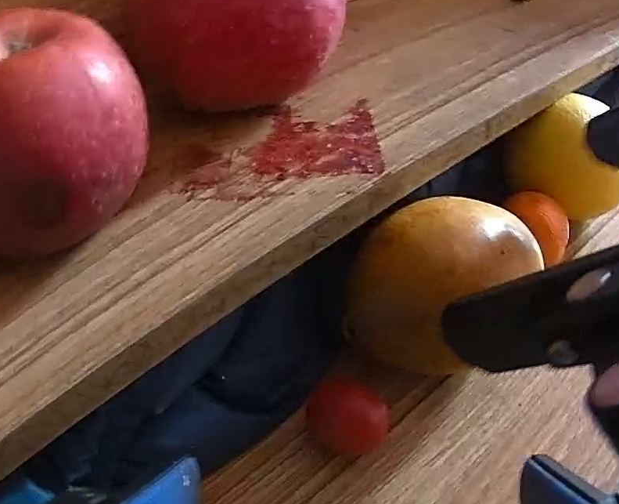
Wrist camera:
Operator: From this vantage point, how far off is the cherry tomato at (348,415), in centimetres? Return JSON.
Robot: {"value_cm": 16.5}
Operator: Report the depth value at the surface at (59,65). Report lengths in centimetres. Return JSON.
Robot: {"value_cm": 12.6}
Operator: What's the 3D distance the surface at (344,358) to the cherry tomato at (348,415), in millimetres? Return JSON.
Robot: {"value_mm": 26}
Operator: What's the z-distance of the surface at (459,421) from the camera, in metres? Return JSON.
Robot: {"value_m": 0.176}
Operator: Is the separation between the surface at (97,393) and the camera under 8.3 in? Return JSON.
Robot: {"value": true}
